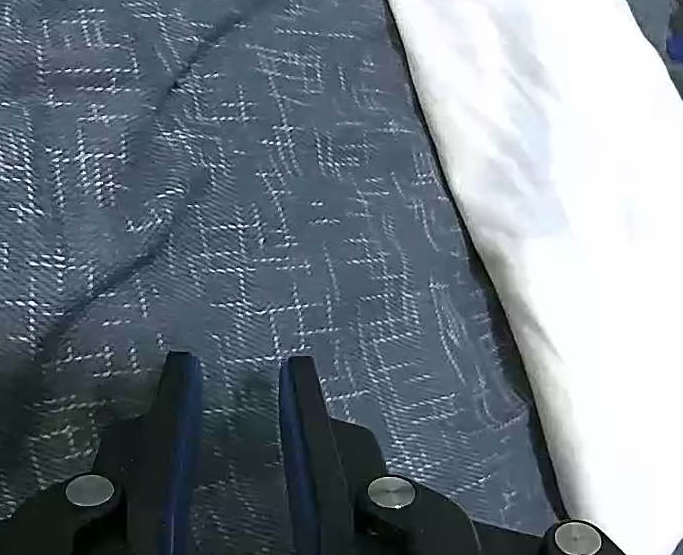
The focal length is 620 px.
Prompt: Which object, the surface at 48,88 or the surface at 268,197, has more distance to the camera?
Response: It would be the surface at 268,197.

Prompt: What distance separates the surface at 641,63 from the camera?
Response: 30.8 centimetres, roughly.

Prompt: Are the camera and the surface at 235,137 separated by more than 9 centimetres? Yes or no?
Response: yes

